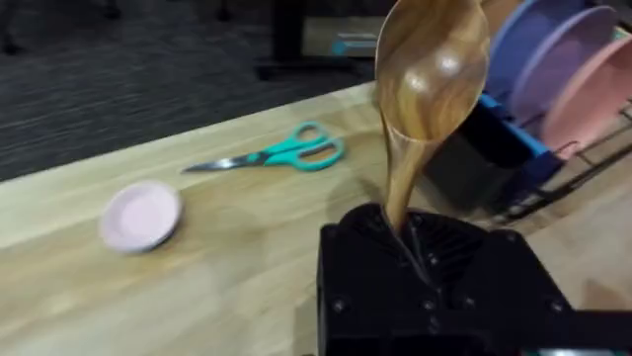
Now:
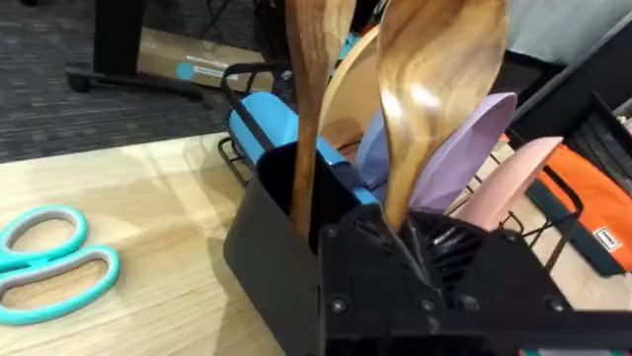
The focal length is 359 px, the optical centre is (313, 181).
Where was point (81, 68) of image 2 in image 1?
[264, 61]
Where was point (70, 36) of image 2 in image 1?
[253, 38]
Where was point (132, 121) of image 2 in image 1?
[303, 96]
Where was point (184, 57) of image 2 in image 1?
[337, 36]
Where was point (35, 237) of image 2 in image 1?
[303, 136]
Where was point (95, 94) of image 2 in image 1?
[274, 80]
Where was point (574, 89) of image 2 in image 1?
out of view
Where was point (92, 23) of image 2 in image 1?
[265, 24]
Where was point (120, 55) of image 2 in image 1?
[290, 45]
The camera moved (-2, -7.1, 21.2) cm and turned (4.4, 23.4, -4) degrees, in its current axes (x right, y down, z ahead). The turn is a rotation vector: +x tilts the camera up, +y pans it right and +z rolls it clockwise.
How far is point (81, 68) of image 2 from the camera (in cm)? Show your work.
Match in image 1: (264, 61)
Lens distortion: small
Without the rotation = (264, 61) rotated by (-4.4, -23.4, 4) degrees = (109, 67)
Parallax in x = 109 - 81 = 28 px
Pixels from centre = 109 - 313 = -204 px
Depth = (focal length * move right - pixels from centre * move ahead) / parallax = (359 * (-2) - (-204) * 21.2) / 28 = (-718 - (-4324.8)) / 28 = 3606.8 / 28 = 128.8 cm
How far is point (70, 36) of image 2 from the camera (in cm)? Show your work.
Match in image 1: (253, 38)
Lens distortion: small
Without the rotation = (253, 38) rotated by (-4.4, -23.4, 4) degrees = (97, 39)
Parallax in x = 97 - 70 = 27 px
Pixels from centre = 97 - 313 = -216 px
Depth = (focal length * move right - pixels from centre * move ahead) / parallax = (359 * (-2) - (-216) * 21.2) / 27 = (-718 - (-4579.2)) / 27 = 3861.2 / 27 = 143.0 cm
